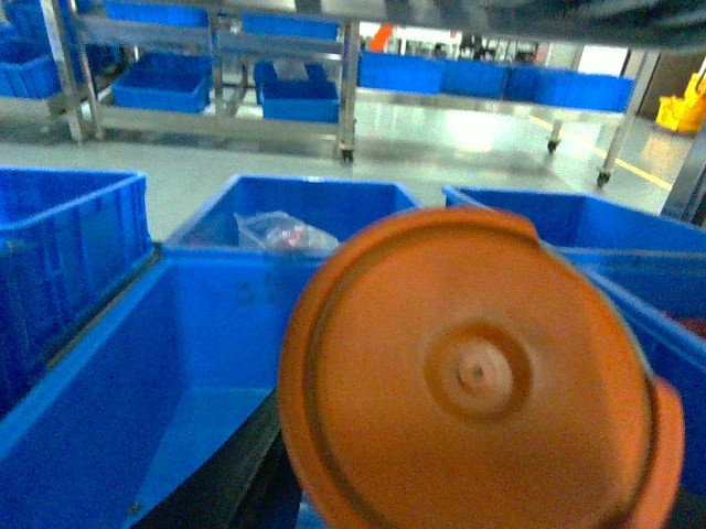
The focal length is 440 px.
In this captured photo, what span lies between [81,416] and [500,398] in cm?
28.6

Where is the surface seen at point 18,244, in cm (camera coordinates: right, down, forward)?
(-35.8, -3.2, 46.0)

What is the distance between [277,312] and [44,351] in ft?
0.99

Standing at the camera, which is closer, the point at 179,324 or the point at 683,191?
the point at 179,324

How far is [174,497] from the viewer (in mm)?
62

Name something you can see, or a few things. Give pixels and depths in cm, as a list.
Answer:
- blue bin (188, 364): 47.3 cm
- orange cap (474, 379): 7.3 cm

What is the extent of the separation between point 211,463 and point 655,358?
43.9 cm

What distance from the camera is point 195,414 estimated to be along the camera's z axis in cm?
45.2

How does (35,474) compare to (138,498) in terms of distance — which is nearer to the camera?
(35,474)

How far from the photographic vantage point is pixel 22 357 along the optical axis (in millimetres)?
474

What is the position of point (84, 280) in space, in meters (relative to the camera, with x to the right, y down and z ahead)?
(-0.400, 0.008, 0.638)

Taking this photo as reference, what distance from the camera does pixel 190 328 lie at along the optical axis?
0.46 meters

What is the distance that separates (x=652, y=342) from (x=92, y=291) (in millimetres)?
716

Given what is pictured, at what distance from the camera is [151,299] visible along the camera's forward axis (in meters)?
0.39

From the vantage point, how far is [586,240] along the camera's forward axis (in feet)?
3.17

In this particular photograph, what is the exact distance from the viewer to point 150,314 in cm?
38.6

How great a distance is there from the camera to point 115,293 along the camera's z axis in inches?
28.48

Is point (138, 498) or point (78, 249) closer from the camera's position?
point (138, 498)
